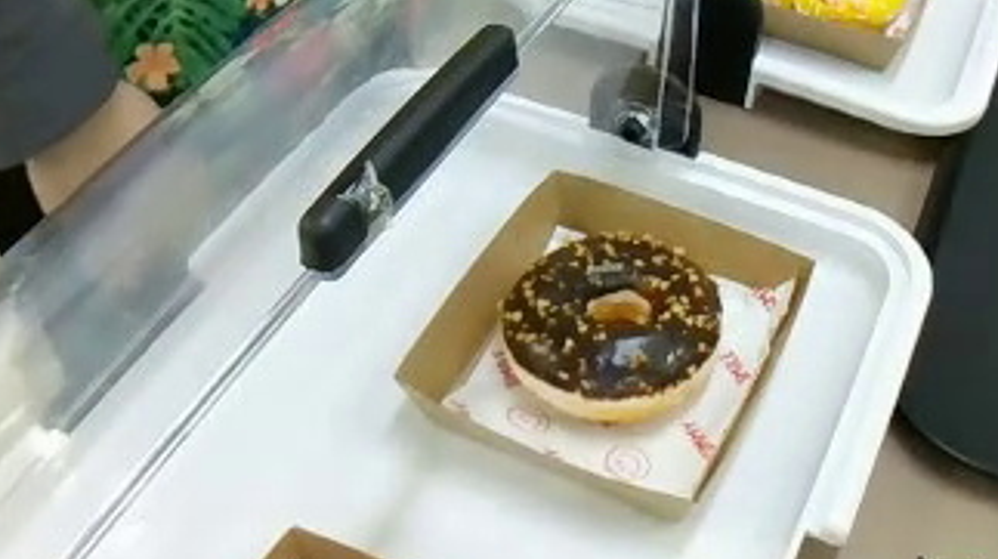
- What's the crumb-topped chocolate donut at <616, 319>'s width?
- 8.9 cm
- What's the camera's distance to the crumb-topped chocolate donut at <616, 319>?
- 46.5 cm
